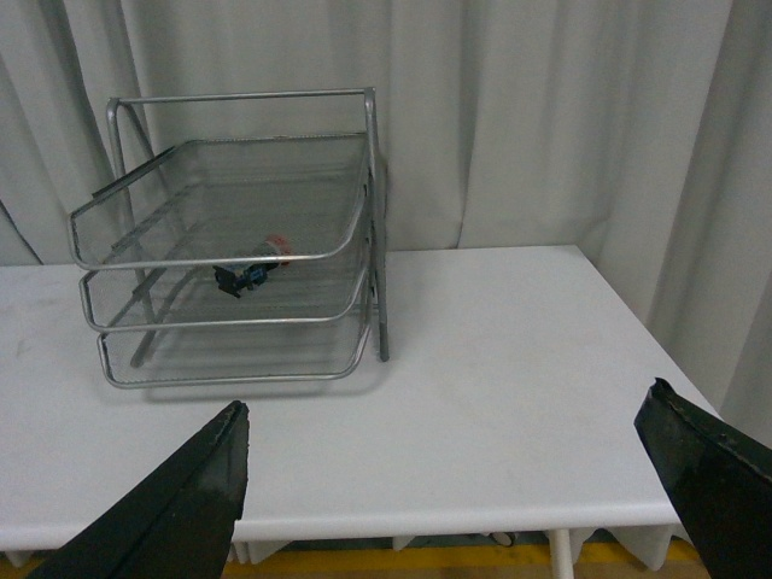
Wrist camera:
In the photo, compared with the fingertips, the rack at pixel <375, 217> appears higher.
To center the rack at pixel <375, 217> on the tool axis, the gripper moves 2 cm to the left and 12 cm down.
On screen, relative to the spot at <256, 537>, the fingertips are higher.
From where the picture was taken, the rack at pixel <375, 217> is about 52 cm away.
